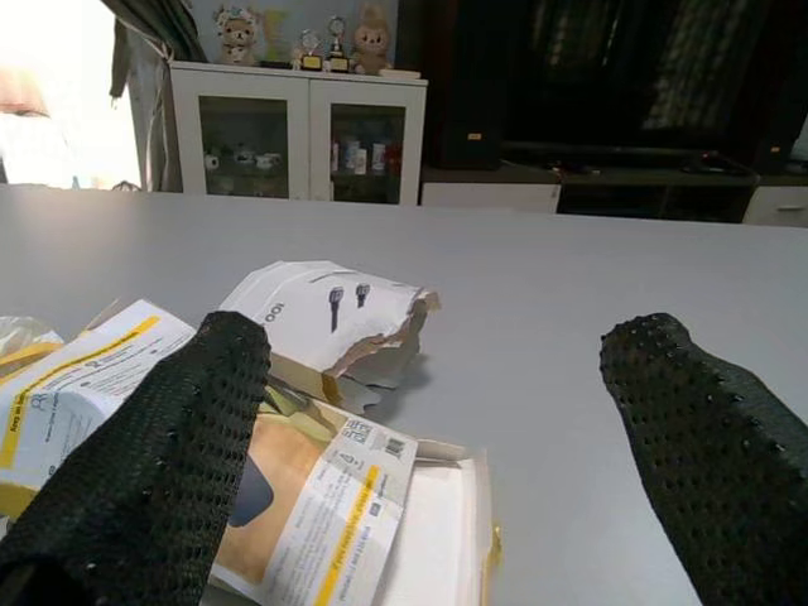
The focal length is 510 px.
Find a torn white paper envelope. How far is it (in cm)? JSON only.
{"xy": [337, 322], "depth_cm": 26.5}
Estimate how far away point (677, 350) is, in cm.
8.4
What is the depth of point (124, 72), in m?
1.432
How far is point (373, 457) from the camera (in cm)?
19.5
